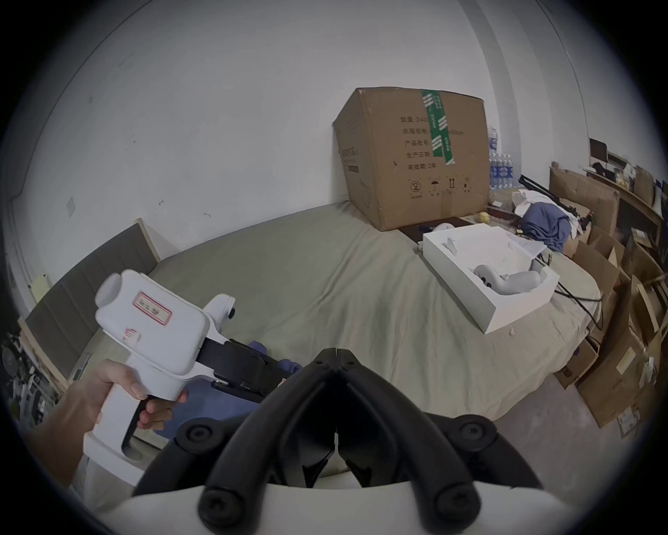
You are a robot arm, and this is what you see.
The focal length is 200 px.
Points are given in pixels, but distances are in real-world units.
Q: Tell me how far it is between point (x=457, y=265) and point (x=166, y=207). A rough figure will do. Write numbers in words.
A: one hundred sixty-four centimetres
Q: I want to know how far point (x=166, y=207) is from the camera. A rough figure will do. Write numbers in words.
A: one hundred three centimetres
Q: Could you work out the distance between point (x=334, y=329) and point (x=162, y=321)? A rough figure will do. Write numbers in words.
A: twenty-eight centimetres
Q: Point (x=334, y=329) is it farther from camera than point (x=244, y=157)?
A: no
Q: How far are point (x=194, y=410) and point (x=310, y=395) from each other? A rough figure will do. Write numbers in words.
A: thirty-three centimetres
